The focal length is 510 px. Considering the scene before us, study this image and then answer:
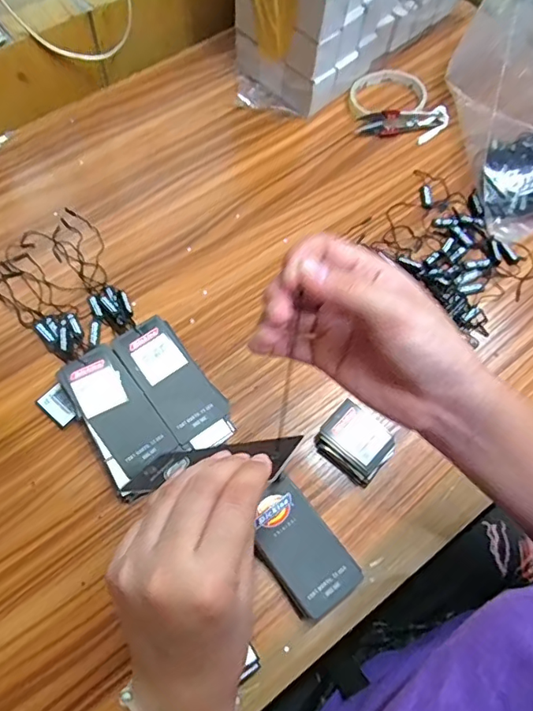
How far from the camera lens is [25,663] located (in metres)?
0.353

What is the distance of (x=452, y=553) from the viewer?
0.489 metres

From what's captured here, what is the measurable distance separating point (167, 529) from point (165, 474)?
85 millimetres

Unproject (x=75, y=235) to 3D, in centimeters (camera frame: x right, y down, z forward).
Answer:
(-19.6, -12.2, 51.6)

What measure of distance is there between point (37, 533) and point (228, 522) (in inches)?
10.07

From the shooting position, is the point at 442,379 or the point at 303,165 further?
the point at 303,165

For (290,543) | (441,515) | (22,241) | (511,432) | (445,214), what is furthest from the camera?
(445,214)

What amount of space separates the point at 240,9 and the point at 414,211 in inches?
11.62

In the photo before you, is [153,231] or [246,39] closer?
[153,231]

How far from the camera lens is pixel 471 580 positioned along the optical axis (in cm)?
47.7

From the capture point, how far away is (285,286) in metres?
0.253

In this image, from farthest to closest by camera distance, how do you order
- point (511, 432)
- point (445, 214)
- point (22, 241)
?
point (445, 214) > point (22, 241) > point (511, 432)

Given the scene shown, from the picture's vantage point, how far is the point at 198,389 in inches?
17.25

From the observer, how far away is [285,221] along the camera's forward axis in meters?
0.540

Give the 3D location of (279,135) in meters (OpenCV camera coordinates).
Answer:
(0.013, -0.247, 0.592)

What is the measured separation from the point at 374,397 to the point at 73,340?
0.966 ft

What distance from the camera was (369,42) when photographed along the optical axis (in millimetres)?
617

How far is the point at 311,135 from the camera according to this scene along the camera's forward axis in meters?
0.602

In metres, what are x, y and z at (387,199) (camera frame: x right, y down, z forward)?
(0.128, -0.165, 0.565)

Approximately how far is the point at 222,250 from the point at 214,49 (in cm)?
29.4

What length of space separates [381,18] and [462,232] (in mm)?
276

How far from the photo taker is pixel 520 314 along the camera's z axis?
0.514 m

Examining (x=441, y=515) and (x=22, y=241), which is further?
(x=22, y=241)
